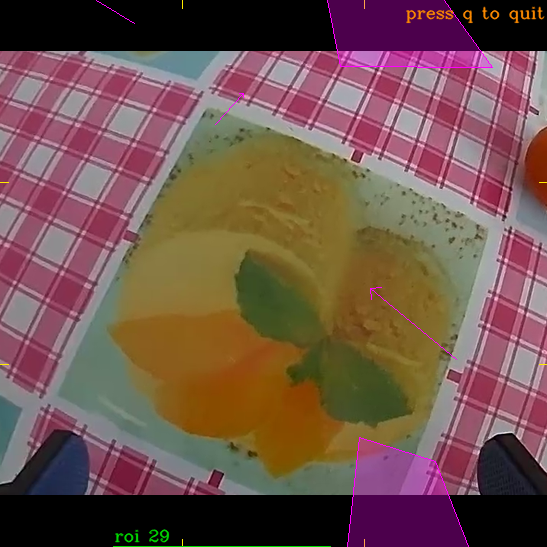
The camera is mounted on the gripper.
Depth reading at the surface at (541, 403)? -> 5.6 inches
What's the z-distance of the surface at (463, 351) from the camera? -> 5.8 inches
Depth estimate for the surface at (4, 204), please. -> 6.1 inches
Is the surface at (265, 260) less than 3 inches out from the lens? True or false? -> false
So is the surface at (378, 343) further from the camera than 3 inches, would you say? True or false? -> true
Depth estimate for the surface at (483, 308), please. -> 5.9 inches
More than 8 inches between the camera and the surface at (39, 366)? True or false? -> false
